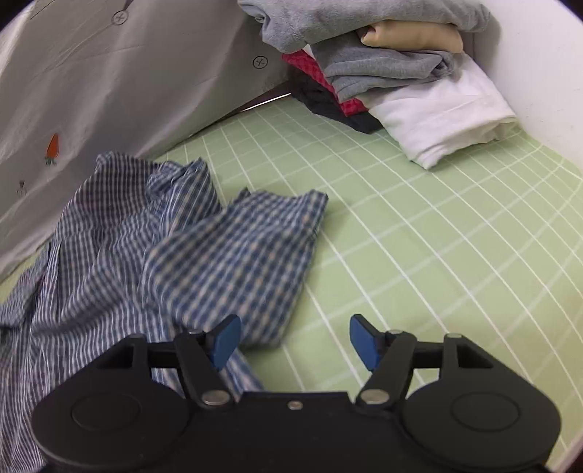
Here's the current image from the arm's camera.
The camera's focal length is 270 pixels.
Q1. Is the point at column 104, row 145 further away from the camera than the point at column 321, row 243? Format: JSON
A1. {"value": true}

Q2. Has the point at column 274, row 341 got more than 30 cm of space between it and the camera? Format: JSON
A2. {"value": false}

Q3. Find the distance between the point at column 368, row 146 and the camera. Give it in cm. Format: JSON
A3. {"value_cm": 32.6}

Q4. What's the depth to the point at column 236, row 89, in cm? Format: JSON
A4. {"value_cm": 42.1}

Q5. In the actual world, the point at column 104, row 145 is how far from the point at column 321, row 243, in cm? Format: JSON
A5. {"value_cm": 44.4}

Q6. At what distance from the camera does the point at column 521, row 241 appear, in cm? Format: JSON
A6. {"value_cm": 20.0}

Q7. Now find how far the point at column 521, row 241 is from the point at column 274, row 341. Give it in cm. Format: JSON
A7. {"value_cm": 25.1}

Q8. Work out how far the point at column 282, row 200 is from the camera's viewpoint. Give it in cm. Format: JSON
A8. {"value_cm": 26.1}

